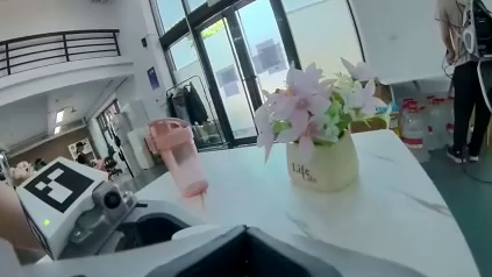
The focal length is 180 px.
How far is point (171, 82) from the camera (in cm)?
335.3
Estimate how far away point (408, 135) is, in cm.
120.3
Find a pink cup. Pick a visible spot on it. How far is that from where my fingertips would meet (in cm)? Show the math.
Where the fingertips would meet: pixel (239, 226), depth ~ 10.7 cm
Pink cup: pixel (172, 136), depth ~ 32.7 cm
Ahead = object depth - fingertip depth = 32.7 - 10.7 = 22.0 cm
Right of the fingertips ~ -14.4 cm
Down from the fingertips ~ -6.7 cm
Total distance = sqrt(ahead**2 + right**2 + down**2) = sqrt(22.0**2 + (-14.4)**2 + (-6.7)**2) = 27.1 cm
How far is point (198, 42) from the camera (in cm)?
281.8
